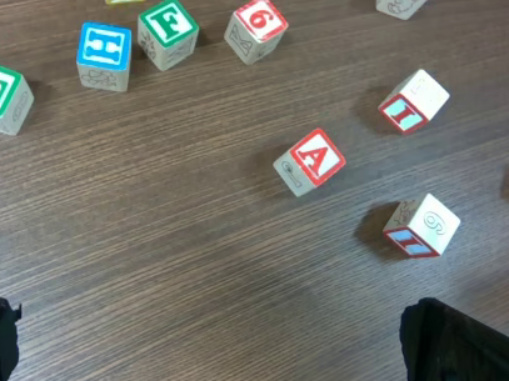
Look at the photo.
Let me know whether the green-faced cube seen at (168, 25) exceeds 95 mm in width. -> Nope.
Could you estimate how far the green-faced cube seen at (168, 25) is from the camera (mm)? -> Approx. 265 mm.
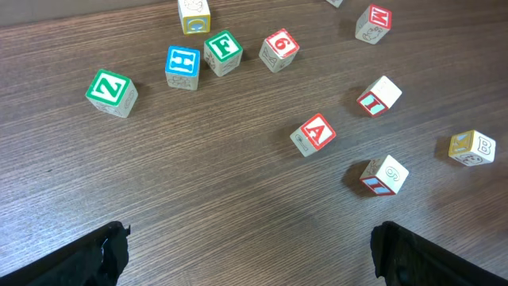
Could you estimate how far the green-faced cube seen at (223, 48) is from the camera (mm)? -> Approx. 265 mm.
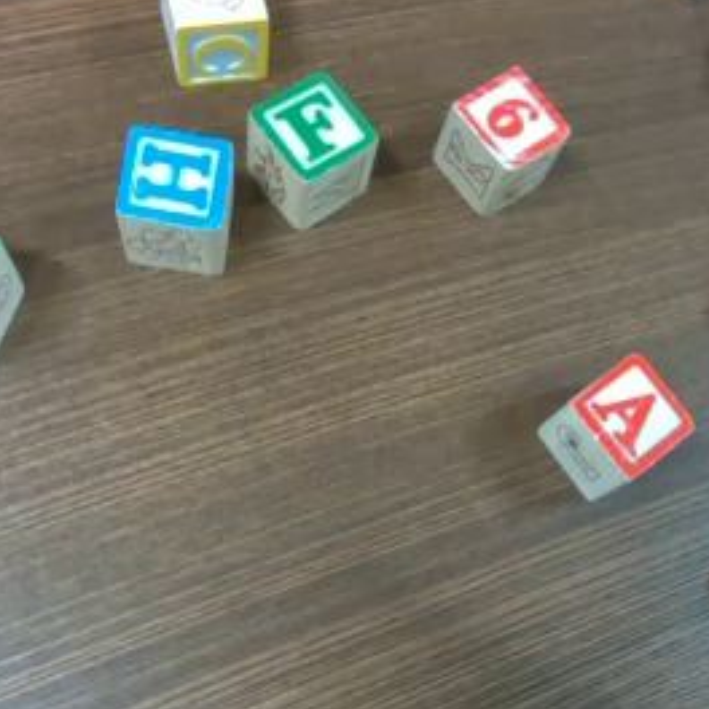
Could you estimate how far the yellow-faced cube seen at (210, 60) is from the camera (mm)? -> Approx. 278 mm.
